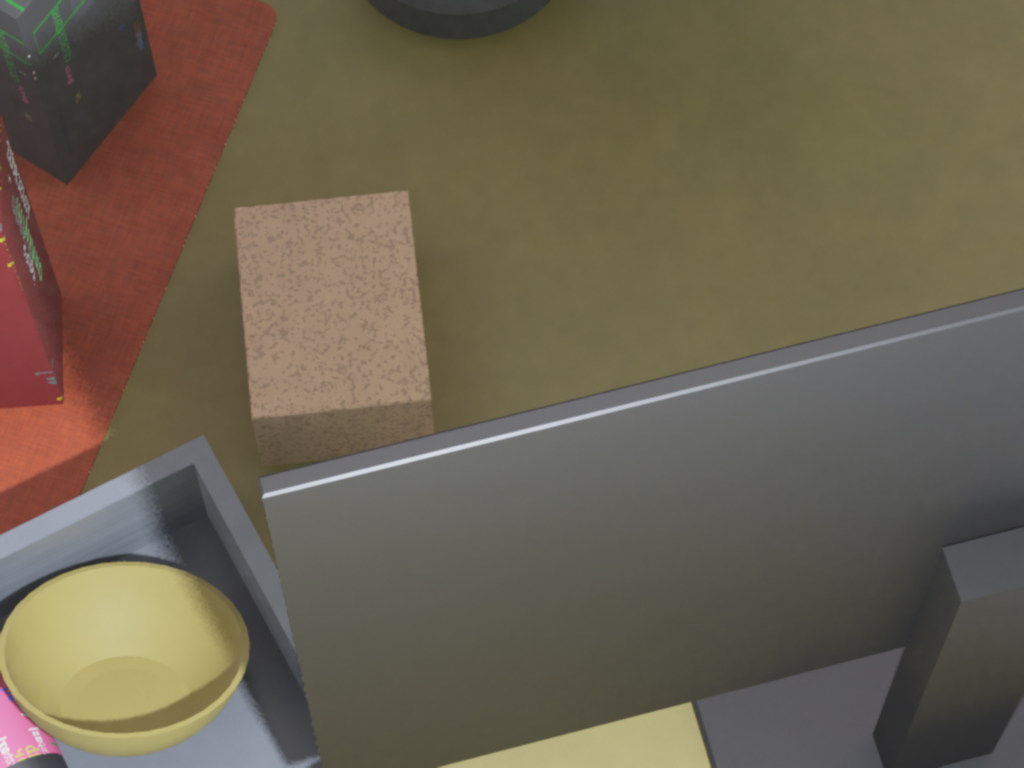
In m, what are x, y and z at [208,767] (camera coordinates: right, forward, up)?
(-0.153, 1.482, -0.193)

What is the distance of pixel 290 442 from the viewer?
1525 mm

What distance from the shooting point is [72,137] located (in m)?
1.59

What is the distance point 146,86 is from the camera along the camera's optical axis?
1639 mm

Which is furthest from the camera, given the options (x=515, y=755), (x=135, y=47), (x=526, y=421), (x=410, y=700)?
(x=135, y=47)

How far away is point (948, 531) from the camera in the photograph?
4.007 ft

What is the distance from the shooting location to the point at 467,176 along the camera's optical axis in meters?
1.62

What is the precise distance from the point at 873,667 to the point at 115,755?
384mm

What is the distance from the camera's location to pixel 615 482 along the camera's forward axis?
106.7cm

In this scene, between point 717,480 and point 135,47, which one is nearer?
point 717,480

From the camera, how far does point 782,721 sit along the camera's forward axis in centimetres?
148.5

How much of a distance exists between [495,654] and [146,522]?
1.137 ft

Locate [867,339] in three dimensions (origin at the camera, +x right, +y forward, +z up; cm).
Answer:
(12.3, 101.4, 1.5)

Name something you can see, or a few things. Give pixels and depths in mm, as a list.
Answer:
- bowl (124, 657): 1496 mm

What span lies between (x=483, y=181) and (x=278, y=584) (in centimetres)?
29.0

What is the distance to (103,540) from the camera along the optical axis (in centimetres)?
149.6

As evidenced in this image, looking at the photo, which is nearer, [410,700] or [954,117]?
[410,700]

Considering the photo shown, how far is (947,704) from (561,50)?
47.3 centimetres
